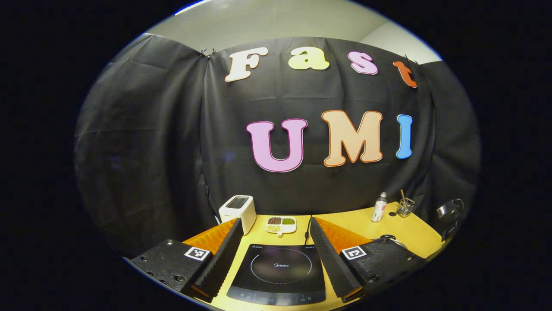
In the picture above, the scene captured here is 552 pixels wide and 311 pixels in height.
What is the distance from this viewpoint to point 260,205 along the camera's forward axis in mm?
754

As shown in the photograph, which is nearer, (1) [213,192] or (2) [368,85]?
(2) [368,85]

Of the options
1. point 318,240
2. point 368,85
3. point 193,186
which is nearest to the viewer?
point 318,240

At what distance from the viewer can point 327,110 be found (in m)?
0.589

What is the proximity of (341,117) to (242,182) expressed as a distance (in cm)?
65.2

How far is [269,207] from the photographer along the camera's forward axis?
2.443ft

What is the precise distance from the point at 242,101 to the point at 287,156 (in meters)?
0.412

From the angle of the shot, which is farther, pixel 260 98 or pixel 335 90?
pixel 260 98

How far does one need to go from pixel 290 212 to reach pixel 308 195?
16.6cm

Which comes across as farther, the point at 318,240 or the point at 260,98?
the point at 260,98

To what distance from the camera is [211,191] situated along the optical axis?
801 millimetres

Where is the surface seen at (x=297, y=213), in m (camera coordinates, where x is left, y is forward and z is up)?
(-0.119, 0.722, -0.365)

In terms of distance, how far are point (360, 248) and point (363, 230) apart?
2.017 feet

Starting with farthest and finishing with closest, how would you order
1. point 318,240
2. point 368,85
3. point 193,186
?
point 193,186
point 368,85
point 318,240

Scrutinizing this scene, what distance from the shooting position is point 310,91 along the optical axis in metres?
0.589

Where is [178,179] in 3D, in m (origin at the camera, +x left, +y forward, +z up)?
(0.559, 0.633, -0.144)

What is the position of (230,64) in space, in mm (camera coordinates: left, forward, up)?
(297, 657, 674)

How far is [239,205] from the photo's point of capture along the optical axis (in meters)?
0.608

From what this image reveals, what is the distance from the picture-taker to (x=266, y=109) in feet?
2.143

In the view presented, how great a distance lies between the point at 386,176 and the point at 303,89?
70.2cm

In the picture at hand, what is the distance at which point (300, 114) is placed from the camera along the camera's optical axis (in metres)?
0.619

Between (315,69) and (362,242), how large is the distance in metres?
0.785

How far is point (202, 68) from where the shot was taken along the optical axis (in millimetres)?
663
